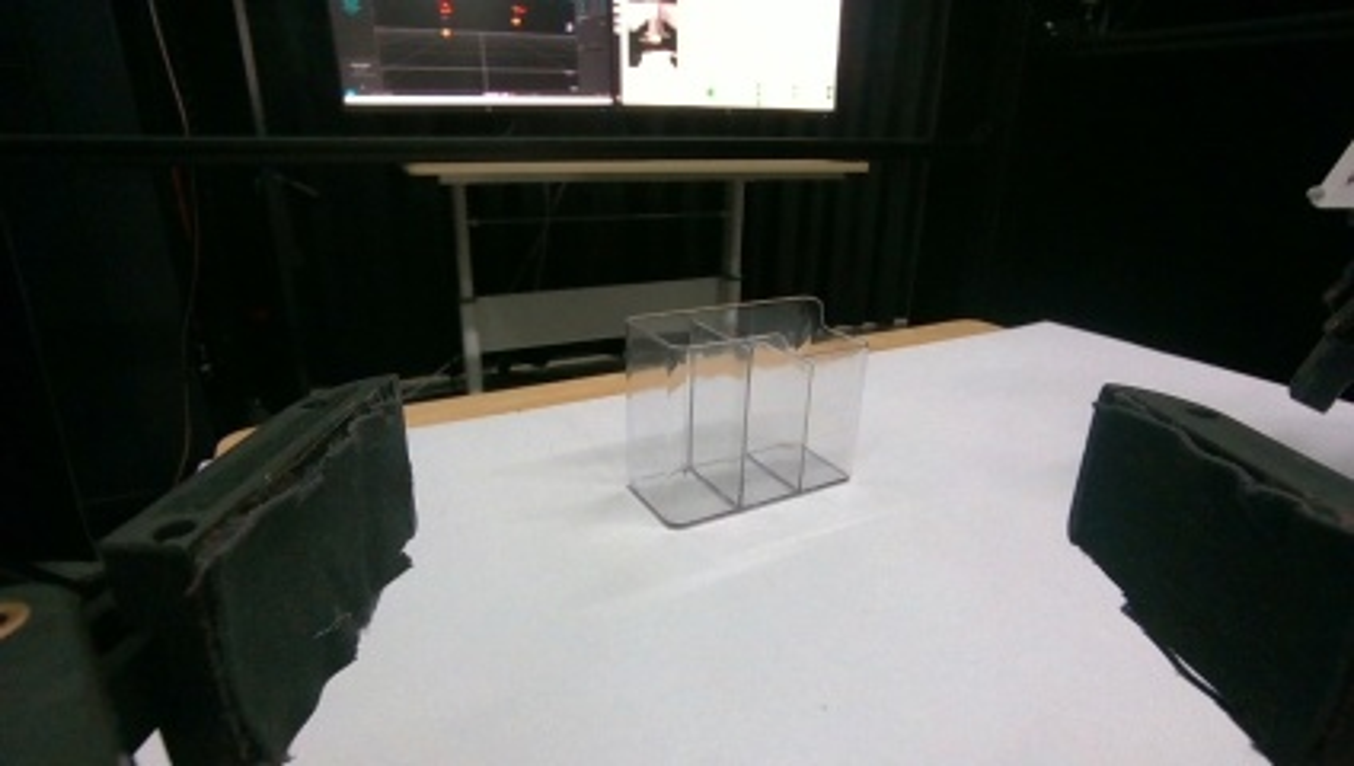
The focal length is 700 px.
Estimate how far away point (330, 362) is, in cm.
217.0
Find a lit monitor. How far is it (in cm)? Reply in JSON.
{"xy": [589, 49], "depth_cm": 165.2}
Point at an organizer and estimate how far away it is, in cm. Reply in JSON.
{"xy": [742, 426], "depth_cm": 36.5}
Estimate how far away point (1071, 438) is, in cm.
48.7
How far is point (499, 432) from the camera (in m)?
0.48
